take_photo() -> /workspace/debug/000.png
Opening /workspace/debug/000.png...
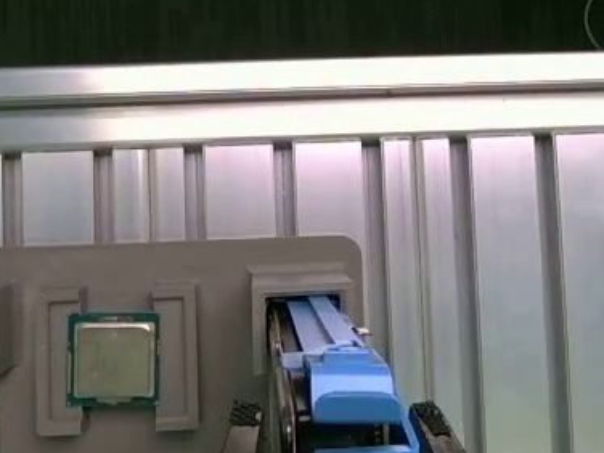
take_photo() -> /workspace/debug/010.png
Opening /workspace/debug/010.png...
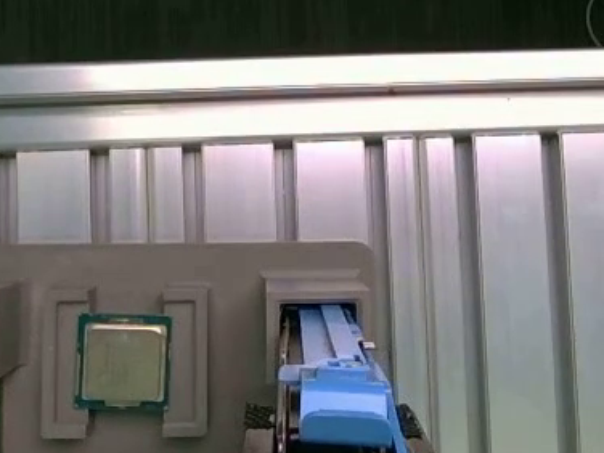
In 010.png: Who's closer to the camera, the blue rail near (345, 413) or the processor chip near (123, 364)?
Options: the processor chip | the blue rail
the blue rail
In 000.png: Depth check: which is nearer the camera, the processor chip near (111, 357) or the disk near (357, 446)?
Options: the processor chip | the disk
the disk
